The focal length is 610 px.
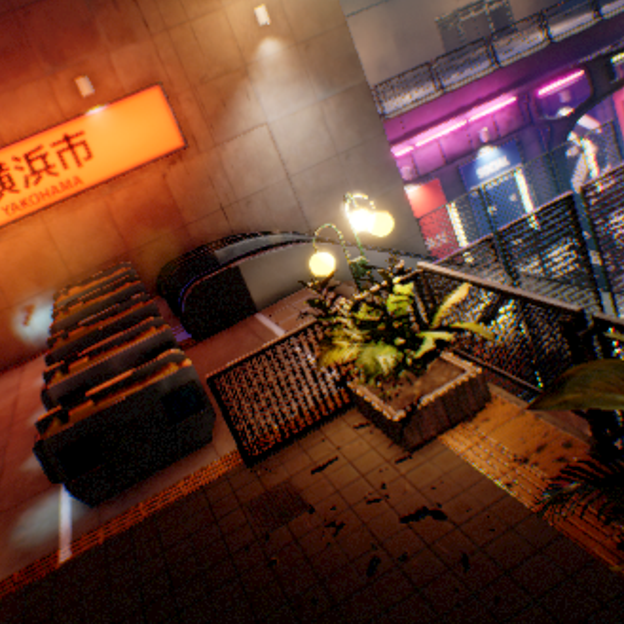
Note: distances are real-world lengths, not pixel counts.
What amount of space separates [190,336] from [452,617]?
773cm

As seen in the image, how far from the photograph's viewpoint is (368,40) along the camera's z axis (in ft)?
135

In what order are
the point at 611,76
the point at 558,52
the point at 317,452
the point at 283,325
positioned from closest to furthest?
the point at 317,452, the point at 283,325, the point at 611,76, the point at 558,52

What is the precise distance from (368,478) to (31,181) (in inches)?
424

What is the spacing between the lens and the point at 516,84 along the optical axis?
2246 centimetres

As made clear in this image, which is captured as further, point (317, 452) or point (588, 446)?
point (317, 452)

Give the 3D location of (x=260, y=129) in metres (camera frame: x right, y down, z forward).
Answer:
(-1.34, -4.67, 14.96)

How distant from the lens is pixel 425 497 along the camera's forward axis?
572 centimetres

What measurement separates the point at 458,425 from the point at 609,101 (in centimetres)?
2234

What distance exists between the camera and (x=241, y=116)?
48.2 feet

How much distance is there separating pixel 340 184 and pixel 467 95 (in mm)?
8629

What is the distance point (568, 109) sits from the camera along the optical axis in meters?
23.5

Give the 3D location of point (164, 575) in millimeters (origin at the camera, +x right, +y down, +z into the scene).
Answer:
(-1435, 2460, 5963)

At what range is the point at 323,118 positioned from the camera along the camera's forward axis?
15526 mm

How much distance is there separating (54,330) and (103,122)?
16.3 feet

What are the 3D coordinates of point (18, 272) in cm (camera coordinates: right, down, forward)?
(-692, -95, 1358)

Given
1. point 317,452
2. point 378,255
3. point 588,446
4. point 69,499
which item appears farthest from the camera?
point 378,255

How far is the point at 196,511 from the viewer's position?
667 centimetres

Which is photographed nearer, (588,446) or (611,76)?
(588,446)

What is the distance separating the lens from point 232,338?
35.0 feet

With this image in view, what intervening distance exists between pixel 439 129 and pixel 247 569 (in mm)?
18735

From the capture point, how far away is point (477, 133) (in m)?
22.2

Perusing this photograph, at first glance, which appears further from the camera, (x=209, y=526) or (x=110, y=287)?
(x=110, y=287)
